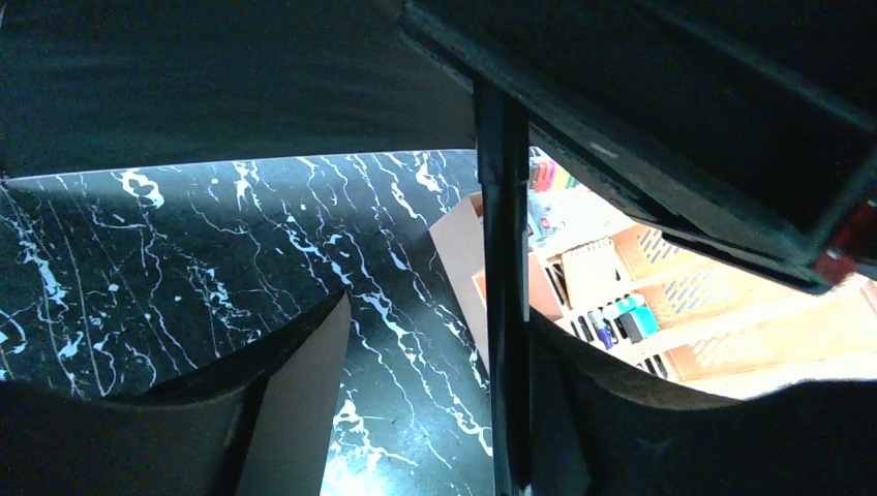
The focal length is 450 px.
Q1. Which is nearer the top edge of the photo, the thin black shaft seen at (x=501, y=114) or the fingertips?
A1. the thin black shaft seen at (x=501, y=114)

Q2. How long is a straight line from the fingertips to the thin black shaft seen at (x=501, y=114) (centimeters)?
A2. 7.6

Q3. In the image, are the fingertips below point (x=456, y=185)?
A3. yes

